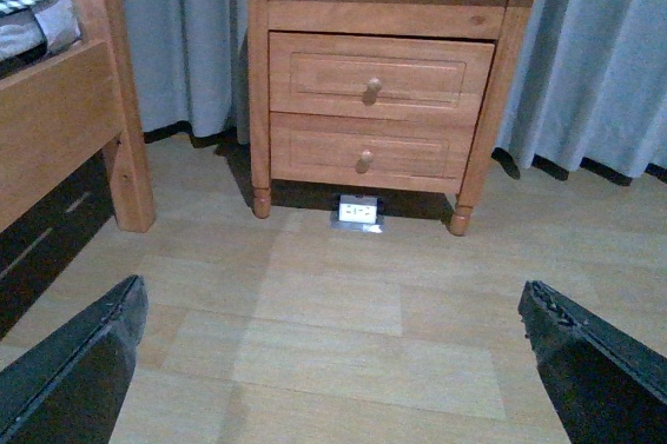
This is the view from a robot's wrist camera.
Query: For the drawer at (429, 81), is its width over 30 cm?
Result: no
Query: Work out how long the drawer at (429, 81) is.
Result: 36.4 cm
